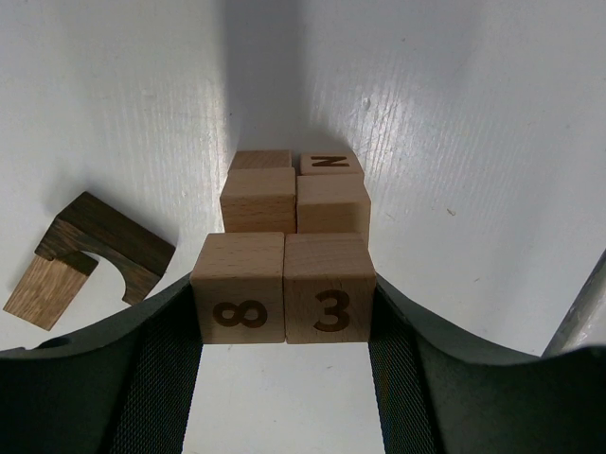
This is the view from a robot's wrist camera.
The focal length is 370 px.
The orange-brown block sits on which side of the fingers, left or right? left
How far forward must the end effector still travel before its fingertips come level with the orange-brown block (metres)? about 0.029 m
